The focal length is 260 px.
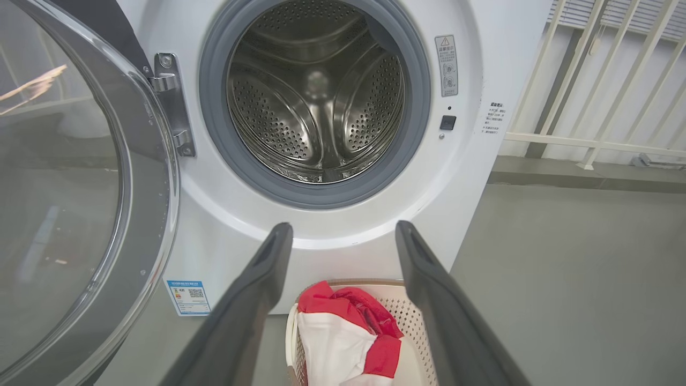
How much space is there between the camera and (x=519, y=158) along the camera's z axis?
143.9cm

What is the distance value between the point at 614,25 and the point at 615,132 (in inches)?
21.70

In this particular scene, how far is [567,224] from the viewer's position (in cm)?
117.1

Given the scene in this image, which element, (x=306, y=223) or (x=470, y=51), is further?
(x=306, y=223)

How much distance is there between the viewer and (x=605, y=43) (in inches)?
46.14

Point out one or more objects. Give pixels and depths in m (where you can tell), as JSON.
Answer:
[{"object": "drum", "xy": [317, 91]}, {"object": "clothes", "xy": [337, 333], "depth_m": 0.452}, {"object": "door", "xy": [81, 188]}]

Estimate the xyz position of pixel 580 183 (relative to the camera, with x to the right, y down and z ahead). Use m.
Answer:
(1.389, -0.125, 1.484)

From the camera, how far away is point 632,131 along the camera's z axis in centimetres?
133.9

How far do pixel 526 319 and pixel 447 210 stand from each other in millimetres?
485

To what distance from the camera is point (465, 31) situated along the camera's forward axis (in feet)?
1.119

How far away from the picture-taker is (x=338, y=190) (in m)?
0.464

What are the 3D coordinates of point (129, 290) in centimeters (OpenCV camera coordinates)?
(-20.9, 8.3, 24.3)

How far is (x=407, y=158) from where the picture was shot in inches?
17.61

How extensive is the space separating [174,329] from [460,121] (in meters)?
0.672

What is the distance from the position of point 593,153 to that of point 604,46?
1.780ft

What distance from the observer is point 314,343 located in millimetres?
451

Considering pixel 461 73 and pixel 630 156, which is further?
pixel 630 156
